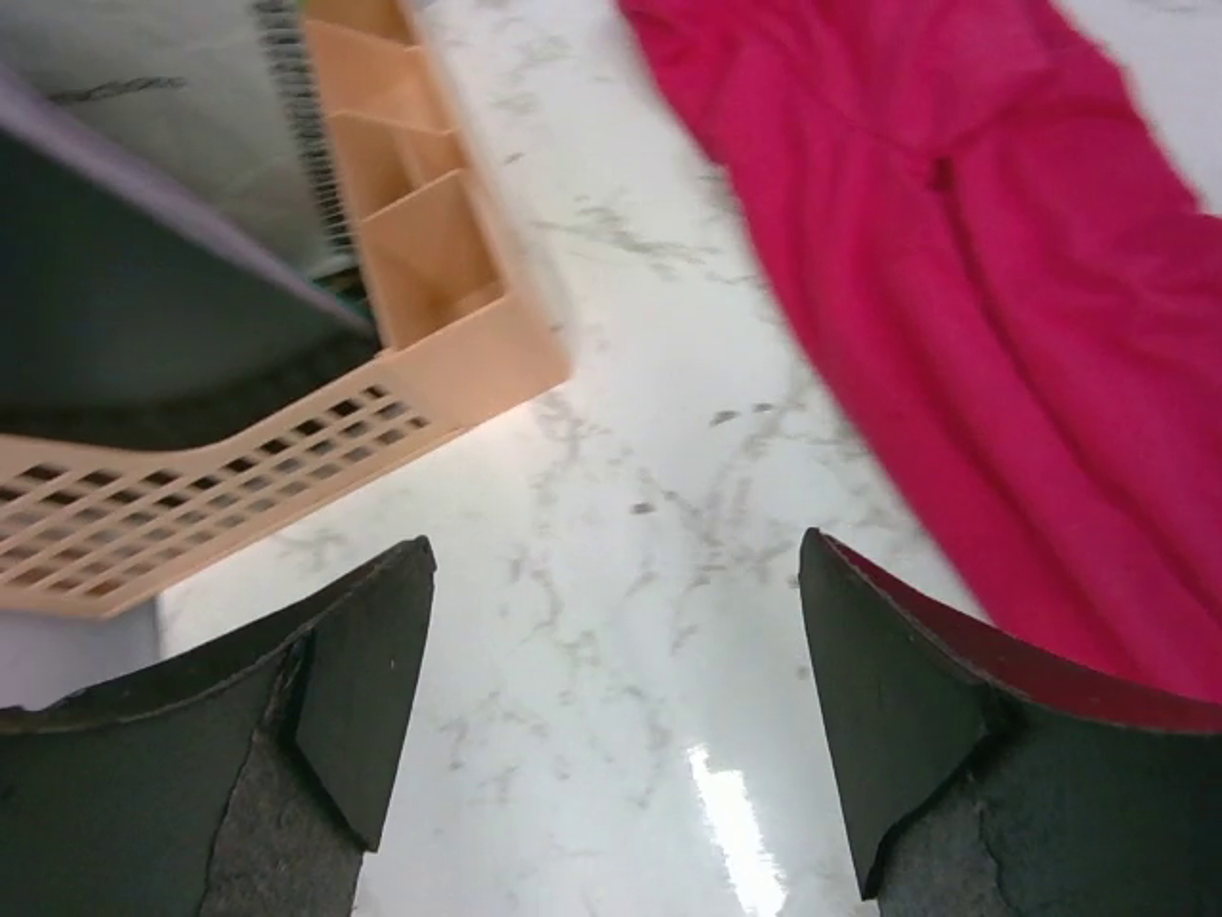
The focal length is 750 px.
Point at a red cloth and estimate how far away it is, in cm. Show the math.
Position in the image: (990, 258)
Opposite edges: (842, 404), (1175, 175)
Size in pixels = √((1175 - 842)² + (404 - 175)²) = 404 px
Real size ≈ 18.8 cm
Depth = focal length · real size / size in pixels = 750 · 18.8 / 404 = 34.9 cm
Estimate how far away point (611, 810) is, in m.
0.339
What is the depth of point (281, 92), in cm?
25.2
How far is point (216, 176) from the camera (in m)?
0.288
